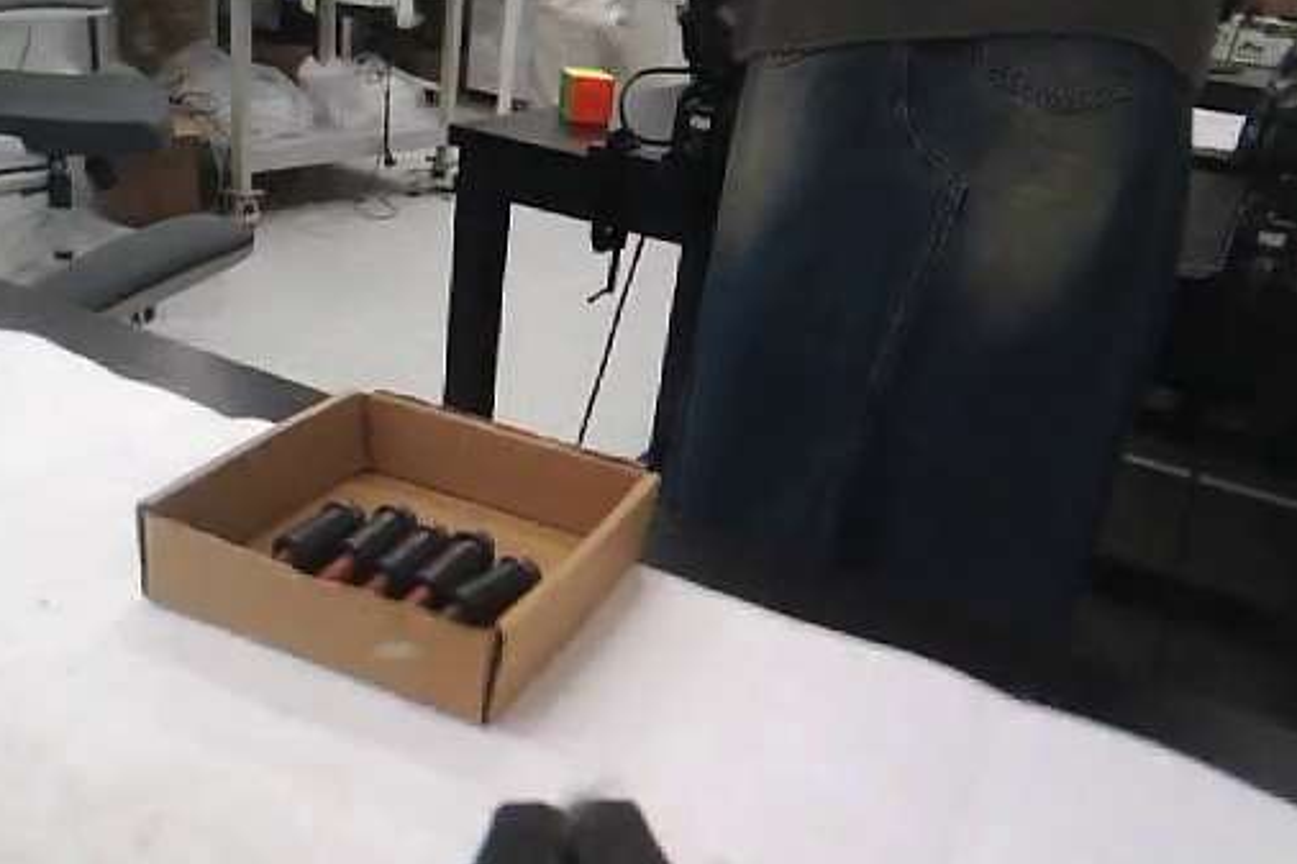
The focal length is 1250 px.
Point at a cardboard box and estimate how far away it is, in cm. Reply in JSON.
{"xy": [342, 614], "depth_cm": 44.9}
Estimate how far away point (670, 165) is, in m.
1.303
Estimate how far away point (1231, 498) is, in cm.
225.8
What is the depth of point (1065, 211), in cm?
92.8
